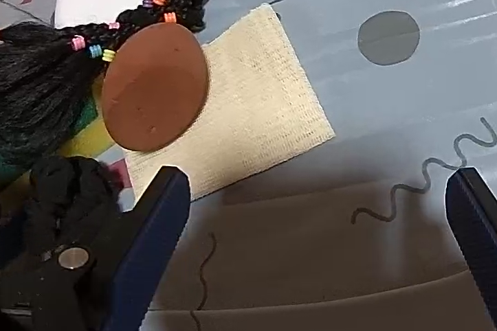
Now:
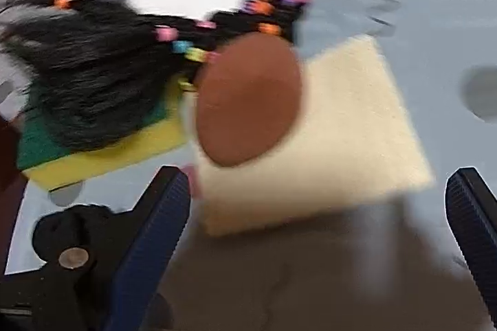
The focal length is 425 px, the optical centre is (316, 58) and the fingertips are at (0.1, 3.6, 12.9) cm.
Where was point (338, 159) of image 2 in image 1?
[242, 128]
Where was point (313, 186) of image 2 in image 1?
[223, 158]
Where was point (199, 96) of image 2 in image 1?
[104, 94]
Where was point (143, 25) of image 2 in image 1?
[61, 39]
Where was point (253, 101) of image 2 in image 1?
[150, 89]
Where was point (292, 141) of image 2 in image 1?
[199, 119]
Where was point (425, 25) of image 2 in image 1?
out of view
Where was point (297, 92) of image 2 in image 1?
[200, 72]
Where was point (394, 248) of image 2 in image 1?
[308, 205]
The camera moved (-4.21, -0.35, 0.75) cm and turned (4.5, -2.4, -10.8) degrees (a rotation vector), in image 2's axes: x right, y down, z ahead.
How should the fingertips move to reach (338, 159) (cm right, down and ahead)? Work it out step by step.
In image 1: (242, 128)
Lens distortion: small
With the camera's turn undone = (242, 128) rotated by (-4.5, 2.4, 10.8) degrees = (244, 148)
Disparity in x = 244 - 338 = -94 px
Pixels from centre = 244 - 316 = -72 px
Depth = (focal length * move right - pixels from centre * move ahead) / disparity = (425 * (-4.21) - (-72) * 0.75) / (-94) = (-1789.25 - (-54)) / (-94) = -1735.25 / (-94) = 18.5 cm
Right of the camera = (x - centre x) * depth / focal length = (338 - 316) * 18.5 / 425 = 1.0 cm
Down from the camera = (y - centre y) * depth / focal length = (159 - 58) * 18.5 / 425 = 4.4 cm
From the fingertips = (right, down, depth) - fingertips = (1.0, 4.4, 18.5) - (0.1, 3.6, 12.9) = (0.9, 0.8, 5.6) cm
Between the fingers? no
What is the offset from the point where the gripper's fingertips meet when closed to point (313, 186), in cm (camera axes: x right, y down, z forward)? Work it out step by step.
In image 1: (223, 158)
Lens distortion: small
With the camera's turn undone = (223, 158) rotated by (-4.5, 2.4, 10.8) degrees = (219, 175)
Disparity in x = 219 - 313 = -94 px
Pixels from centre = 219 - 316 = -97 px
Depth = (focal length * move right - pixels from centre * move ahead) / disparity = (425 * (-4.21) - (-97) * 0.75) / (-94) = (-1789.25 - (-72.75)) / (-94) = -1716.5 / (-94) = 18.3 cm
Right of the camera: about -0.1 cm
Down from the camera: about 5.7 cm
From the fingertips = (right, down, depth) - fingertips = (-0.1, 5.7, 18.3) - (0.1, 3.6, 12.9) = (-0.2, 2.1, 5.4) cm
Between the fingers? no
